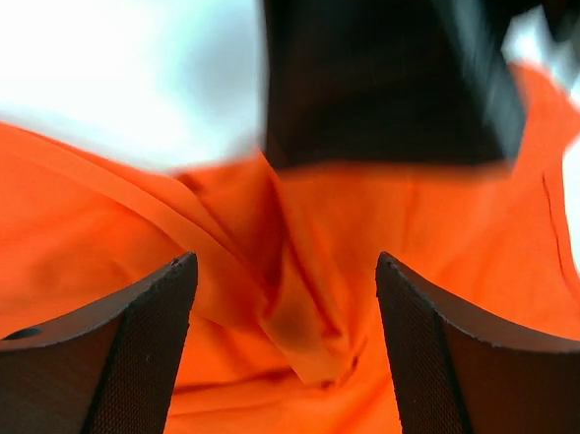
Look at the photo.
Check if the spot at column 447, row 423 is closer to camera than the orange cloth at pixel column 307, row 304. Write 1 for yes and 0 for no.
1

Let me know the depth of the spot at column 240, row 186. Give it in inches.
7.7 in

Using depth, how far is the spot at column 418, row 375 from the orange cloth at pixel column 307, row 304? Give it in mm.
106 mm

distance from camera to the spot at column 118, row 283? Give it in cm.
19.4 cm

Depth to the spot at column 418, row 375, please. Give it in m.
0.099 m

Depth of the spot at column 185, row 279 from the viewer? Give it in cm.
13.6 cm

